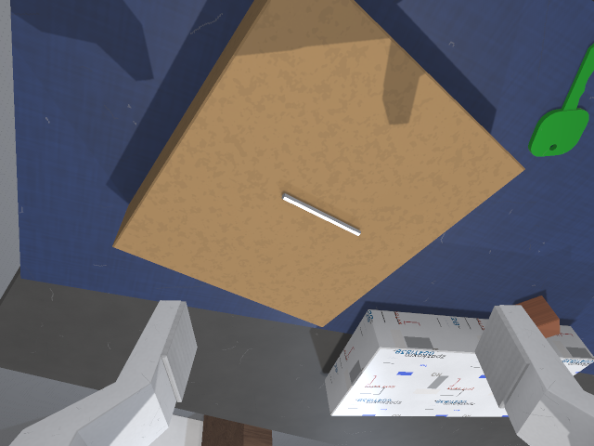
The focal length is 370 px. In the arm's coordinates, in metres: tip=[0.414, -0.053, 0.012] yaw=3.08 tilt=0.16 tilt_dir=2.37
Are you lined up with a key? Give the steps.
Key: pixel (564, 119)
Spot straight below the gripper: (306, 184)
Offset right in the image ≈ 0.141 m
Offset up in the image ≈ 0.009 m
Image right, in the arm's axes = (cos(yaw), sin(yaw)) = (cos(3.08), sin(3.08)) = (-0.998, 0.062)
Image up, in the arm's axes = (-sin(yaw), cos(yaw)) = (-0.062, -0.998)
Move = offset right × image right + offset up × image up = 0.141 × (-0.998, 0.062) + 0.009 × (-0.062, -0.998) = (-0.141, 0.000) m
Goal = tip + move = (0.414, -0.053) + (-0.141, 0.000) = (0.273, -0.053) m
Distance to move = √((-0.141)² + 0.000²) = 0.141 m
Lined up (within 0.02 m)? 0.141 ≥ 0.02, so no
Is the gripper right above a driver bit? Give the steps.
Driver bit: pixel (320, 214)
Spot straight below the gripper: (306, 184)
Offset right in the image ≈ 0.007 m
Offset up in the image ≈ -0.016 m
Image right, in the arm's axes = (cos(yaw), sin(yaw)) = (cos(3.08), sin(3.08)) = (-0.998, 0.062)
Image up, in the arm's axes = (-sin(yaw), cos(yaw)) = (-0.062, -0.998)
Move = offset right × image right + offset up × image up = 0.007 × (-0.998, 0.062) + (-0.016) × (-0.062, -0.998) = (-0.006, 0.016) m
Goal = tip + move = (0.414, -0.053) + (-0.006, 0.016) = (0.408, -0.037) m
Distance to move = √((-0.006)² + 0.016²) = 0.017 m
Lined up (within 0.02 m)? 0.017 < 0.02, so yes
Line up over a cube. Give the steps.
Cube: pixel (542, 316)
Spot straight below the gripper: (306, 184)
Offset right in the image ≈ 0.192 m
Offset up in the image ≈ -0.153 m
Image right, in the arm's axes = (cos(yaw), sin(yaw)) = (cos(3.08), sin(3.08)) = (-0.998, 0.062)
Image up, in the arm's axes = (-sin(yaw), cos(yaw)) = (-0.062, -0.998)
Move = offset right × image right + offset up × image up = 0.192 × (-0.998, 0.062) + (-0.153) × (-0.062, -0.998) = (-0.182, 0.165) m
Goal = tip + move = (0.414, -0.053) + (-0.182, 0.165) = (0.232, 0.112) m
Distance to move = √((-0.182)² + 0.165²) = 0.246 m
Lined up before moving (within 0.02 m)? 0.246 ≥ 0.02, so no
